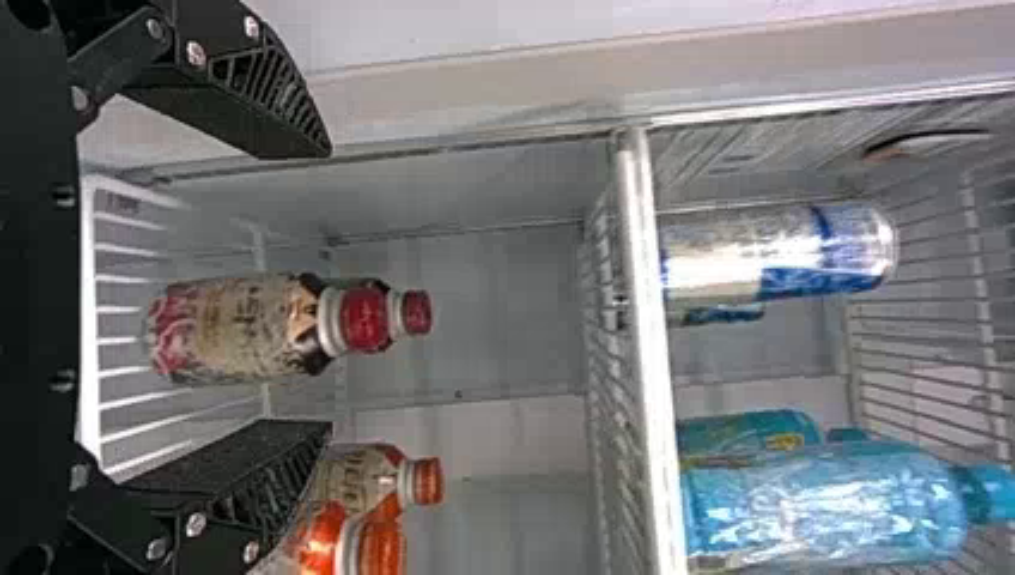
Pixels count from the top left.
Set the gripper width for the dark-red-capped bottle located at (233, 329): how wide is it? 2.3 inches, roughly.
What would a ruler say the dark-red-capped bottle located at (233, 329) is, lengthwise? Roughly 5.3 inches.
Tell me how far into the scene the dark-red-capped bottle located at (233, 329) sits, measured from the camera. Roughly 11.2 inches.
